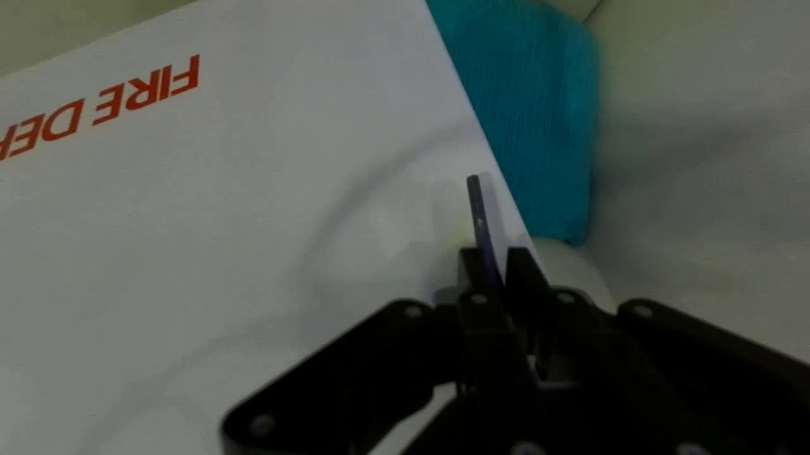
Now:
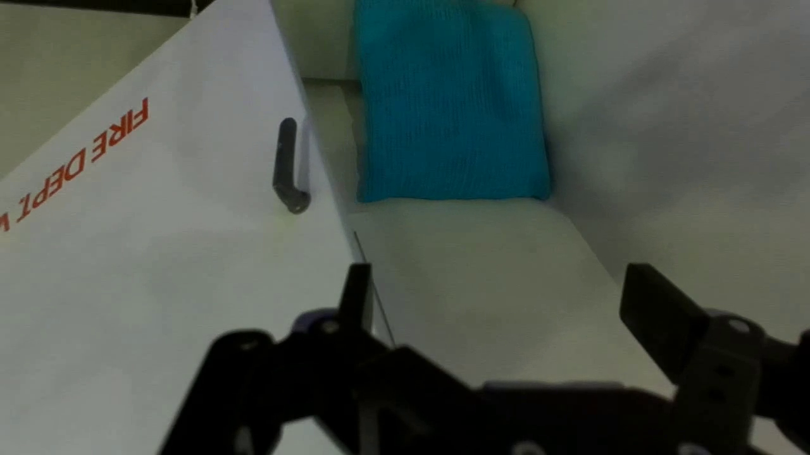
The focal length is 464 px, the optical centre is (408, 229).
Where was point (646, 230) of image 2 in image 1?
[691, 306]
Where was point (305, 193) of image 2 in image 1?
moved
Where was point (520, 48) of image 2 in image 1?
[587, 72]
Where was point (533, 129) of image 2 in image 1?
[582, 164]
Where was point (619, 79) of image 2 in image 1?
[697, 133]
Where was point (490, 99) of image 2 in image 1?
[548, 122]
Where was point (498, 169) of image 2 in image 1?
[541, 202]
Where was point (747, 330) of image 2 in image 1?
on the gripper
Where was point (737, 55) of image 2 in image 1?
out of view
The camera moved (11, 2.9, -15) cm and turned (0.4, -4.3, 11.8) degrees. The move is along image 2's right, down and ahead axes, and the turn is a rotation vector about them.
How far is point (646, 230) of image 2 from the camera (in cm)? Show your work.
Match in image 1: (691, 306)
Lens distortion: small
Without the rotation = (691, 306) rotated by (-0.4, 4.3, -11.8) degrees = (752, 247)
Disparity in x = 752 - 646 = 106 px
Pixels from centre = 752 - 408 = 344 px
Depth = (focal length · move right - pixels from centre · move ahead) / disparity = (464 · 11 - 344 · (-15)) / 106 = (5104 - (-5160)) / 106 = 10264 / 106 = 96.8 cm
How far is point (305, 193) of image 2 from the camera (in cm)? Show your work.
Match in image 1: it moved, so can't triangulate
Depth ≈ 29.9 cm
